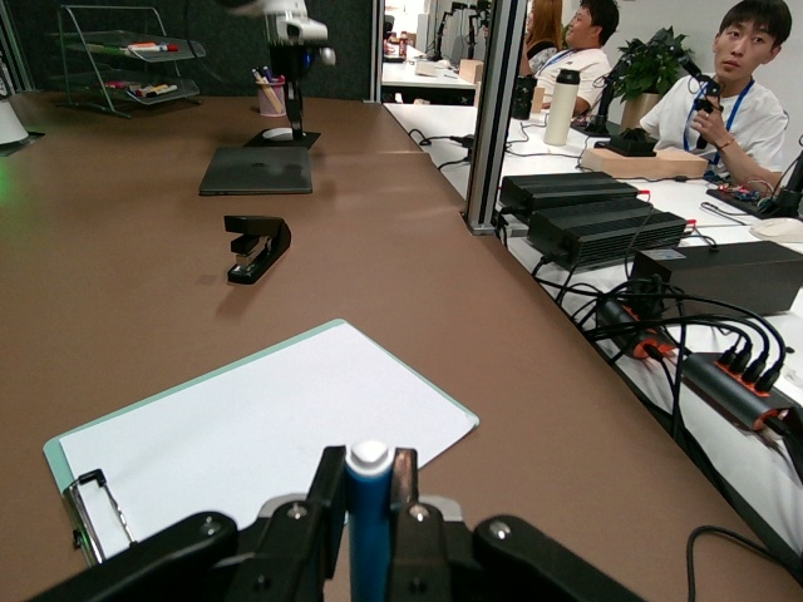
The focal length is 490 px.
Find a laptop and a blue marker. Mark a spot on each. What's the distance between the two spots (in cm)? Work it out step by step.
Laptop: pixel (241, 169), depth ~ 102.0 cm
Blue marker: pixel (369, 460), depth ~ 14.2 cm
Difference across the image ~ 46.7 cm
Depth difference = 102.0 - 14.2 = 87.8 cm
Distance = sqrt(difference across the image**2 + depth difference**2) = sqrt(46.7**2 + 87.8**2) = 99.4 cm
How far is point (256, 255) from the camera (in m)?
0.67
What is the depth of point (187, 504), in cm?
36.0
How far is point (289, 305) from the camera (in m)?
0.61
